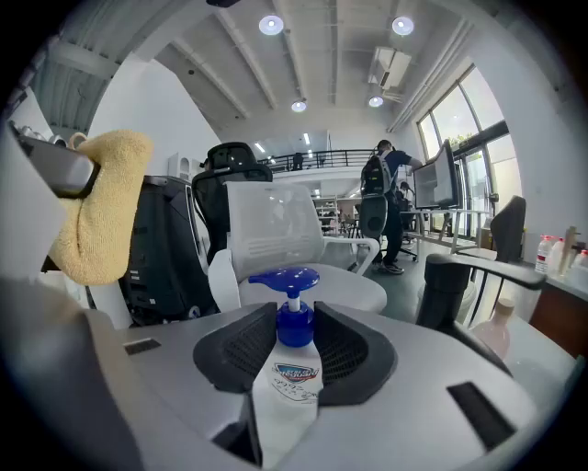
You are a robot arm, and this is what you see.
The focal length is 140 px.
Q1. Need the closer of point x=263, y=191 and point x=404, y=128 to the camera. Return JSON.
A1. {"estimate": "point x=263, y=191"}

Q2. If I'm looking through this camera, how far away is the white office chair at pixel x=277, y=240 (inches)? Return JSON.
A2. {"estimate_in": 25.6}

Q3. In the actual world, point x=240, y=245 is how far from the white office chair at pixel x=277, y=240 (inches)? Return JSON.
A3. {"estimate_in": 7.0}

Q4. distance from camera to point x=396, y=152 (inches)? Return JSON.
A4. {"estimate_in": 44.9}

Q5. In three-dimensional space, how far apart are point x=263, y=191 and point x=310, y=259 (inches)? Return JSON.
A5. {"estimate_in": 17.2}

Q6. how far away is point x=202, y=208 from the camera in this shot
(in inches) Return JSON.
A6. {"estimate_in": 30.1}

